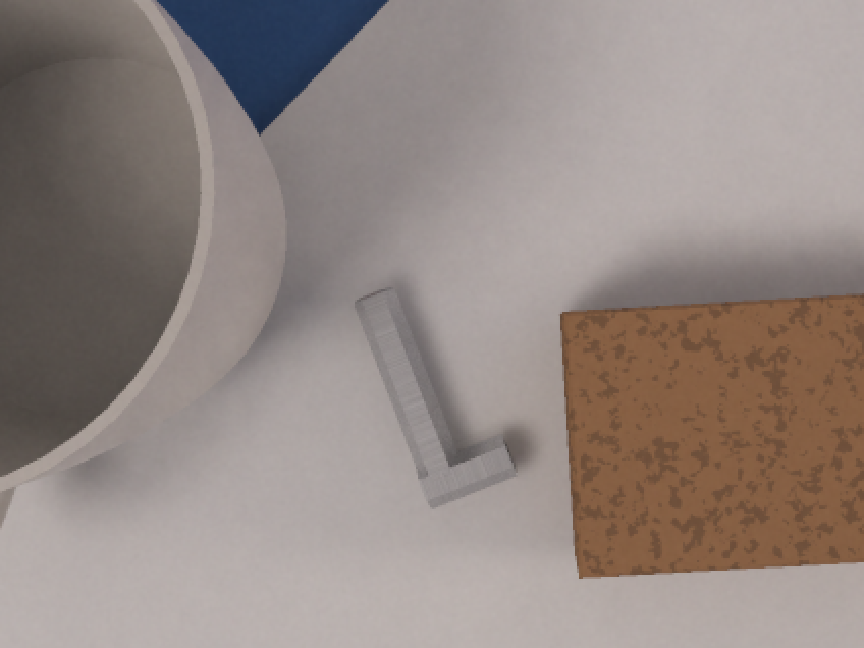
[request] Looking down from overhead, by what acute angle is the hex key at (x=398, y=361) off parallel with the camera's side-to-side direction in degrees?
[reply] ~69°.
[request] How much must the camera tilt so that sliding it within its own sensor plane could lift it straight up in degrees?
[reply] ~86°.
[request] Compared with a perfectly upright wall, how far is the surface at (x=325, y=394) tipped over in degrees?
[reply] ~90°.
